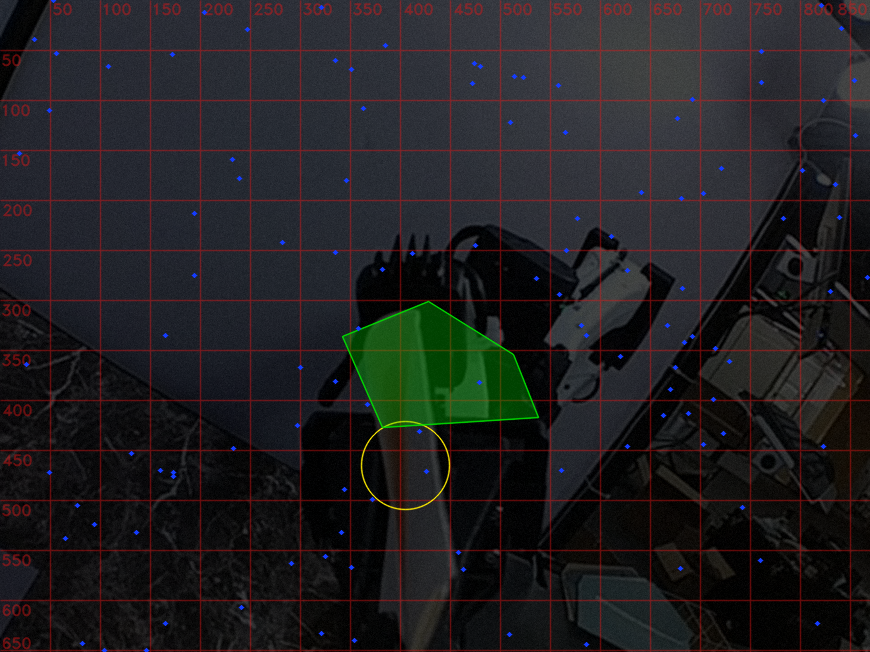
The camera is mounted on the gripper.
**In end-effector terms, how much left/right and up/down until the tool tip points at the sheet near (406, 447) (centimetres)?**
Left: 0.1cm, then up: 2.1cm.

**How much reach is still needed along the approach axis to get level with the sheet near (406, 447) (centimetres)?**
2.5cm.

